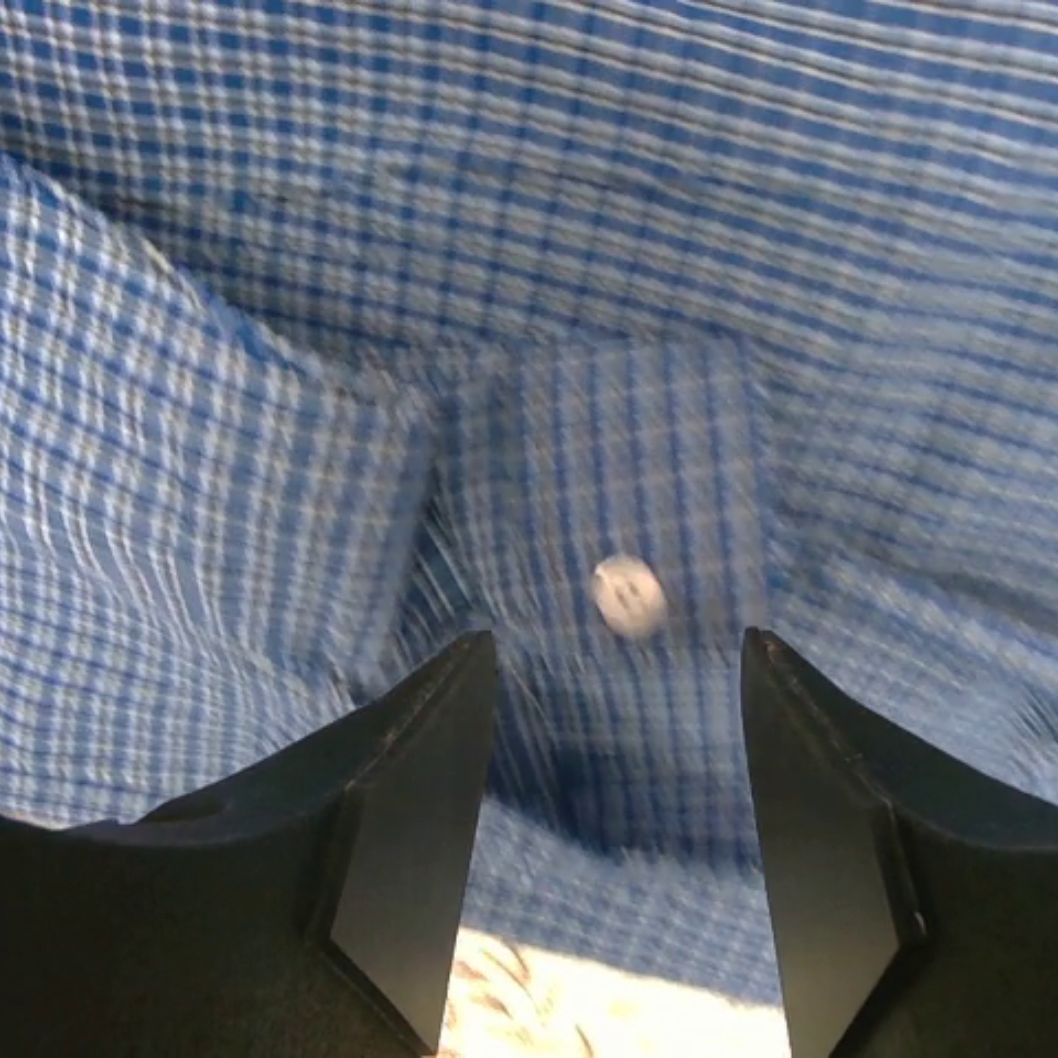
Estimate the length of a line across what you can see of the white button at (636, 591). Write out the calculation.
True span ~ 1.5 cm
Endpoints: (601, 612), (658, 579)
Span in pixels = sqrt((658 - 601)**2 + (612 - 579)**2) = 66 px
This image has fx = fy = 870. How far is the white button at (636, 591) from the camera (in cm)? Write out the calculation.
Distance = focal length * true span / span in pixels = 870 * 1.5 / 66 = 19.8 cm
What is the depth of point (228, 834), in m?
0.063
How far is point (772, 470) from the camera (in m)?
0.189
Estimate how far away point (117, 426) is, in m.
0.178
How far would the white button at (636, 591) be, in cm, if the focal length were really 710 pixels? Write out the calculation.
Distance = focal length * true span / span in pixels = 710 * 1.5 / 66 = 16.1 cm
